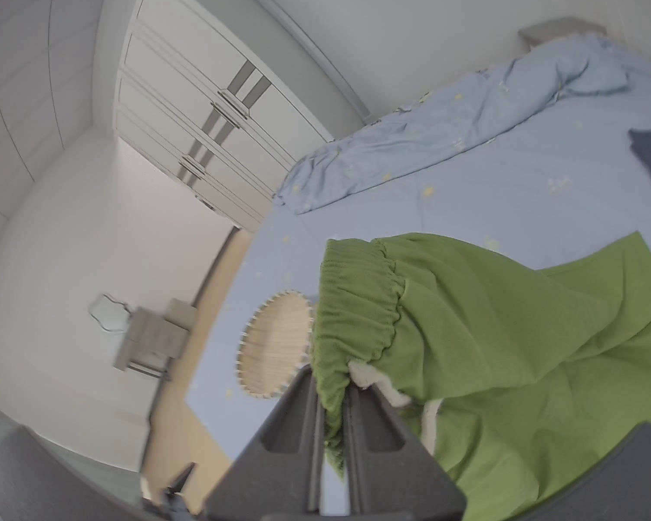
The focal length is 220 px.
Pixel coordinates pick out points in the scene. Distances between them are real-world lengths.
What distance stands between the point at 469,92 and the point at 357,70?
1.043 metres

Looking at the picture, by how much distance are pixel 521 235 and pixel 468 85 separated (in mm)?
501

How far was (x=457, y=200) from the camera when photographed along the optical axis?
17.51 inches

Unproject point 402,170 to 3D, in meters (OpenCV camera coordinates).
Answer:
(0.233, -0.270, 0.634)

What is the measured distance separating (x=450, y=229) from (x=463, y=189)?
11.0cm

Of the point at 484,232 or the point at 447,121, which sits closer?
the point at 484,232

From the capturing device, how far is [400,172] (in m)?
0.638

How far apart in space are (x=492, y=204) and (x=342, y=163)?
24.66 inches

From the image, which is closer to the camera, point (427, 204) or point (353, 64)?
point (427, 204)

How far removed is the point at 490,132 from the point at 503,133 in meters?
0.038

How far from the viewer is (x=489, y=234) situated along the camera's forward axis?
0.356 meters

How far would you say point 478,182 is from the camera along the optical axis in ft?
1.377

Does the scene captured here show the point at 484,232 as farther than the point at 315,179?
No

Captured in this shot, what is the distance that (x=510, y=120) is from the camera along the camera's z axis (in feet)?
1.309

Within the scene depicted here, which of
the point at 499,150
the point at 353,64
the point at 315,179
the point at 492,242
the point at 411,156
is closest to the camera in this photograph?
the point at 492,242

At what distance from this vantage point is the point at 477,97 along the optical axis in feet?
1.466

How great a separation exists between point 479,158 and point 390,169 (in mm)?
280

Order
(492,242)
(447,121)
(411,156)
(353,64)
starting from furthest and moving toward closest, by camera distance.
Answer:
(353,64)
(411,156)
(447,121)
(492,242)

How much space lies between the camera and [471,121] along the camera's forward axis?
0.463m

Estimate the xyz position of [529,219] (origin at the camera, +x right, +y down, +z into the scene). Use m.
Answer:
(0.354, -0.068, 0.304)

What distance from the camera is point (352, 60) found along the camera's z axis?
1100 millimetres

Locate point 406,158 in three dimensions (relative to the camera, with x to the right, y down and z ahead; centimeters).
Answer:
(24.4, -30.7, 62.4)

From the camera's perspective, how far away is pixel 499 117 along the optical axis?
41.9 cm
